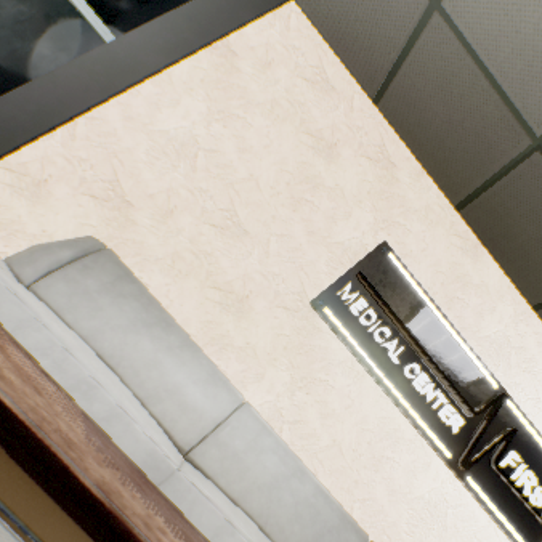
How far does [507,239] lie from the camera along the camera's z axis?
144 inches

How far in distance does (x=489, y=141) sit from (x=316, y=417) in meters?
2.13

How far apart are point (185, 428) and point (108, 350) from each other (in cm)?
59

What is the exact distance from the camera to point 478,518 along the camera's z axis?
10.7 feet

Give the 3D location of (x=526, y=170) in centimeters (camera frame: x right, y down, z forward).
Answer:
(164, -63, 320)

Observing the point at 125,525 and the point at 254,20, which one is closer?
the point at 125,525

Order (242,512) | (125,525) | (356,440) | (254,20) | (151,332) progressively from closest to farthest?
1. (125,525)
2. (242,512)
3. (151,332)
4. (356,440)
5. (254,20)

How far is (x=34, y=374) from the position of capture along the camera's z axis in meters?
1.28

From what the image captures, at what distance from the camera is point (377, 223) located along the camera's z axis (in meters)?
3.82

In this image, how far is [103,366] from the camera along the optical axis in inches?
101

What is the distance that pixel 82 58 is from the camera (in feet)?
12.3

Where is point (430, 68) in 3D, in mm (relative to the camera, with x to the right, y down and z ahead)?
(1047, -1270, 3439)

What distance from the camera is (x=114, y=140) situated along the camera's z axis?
365cm

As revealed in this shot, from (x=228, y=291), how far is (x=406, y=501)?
1.87 meters

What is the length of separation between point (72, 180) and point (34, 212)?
30 centimetres

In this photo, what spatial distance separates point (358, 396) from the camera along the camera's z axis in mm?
3406

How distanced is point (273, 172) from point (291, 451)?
6.27 feet

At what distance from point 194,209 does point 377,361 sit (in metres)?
1.57

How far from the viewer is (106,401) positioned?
2.30 m

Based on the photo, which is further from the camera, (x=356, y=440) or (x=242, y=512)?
(x=356, y=440)

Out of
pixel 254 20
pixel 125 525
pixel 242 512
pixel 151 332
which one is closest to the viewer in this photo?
pixel 125 525

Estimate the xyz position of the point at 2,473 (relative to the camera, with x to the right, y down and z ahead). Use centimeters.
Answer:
(-39, 31, 81)

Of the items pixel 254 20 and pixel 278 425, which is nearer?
pixel 278 425
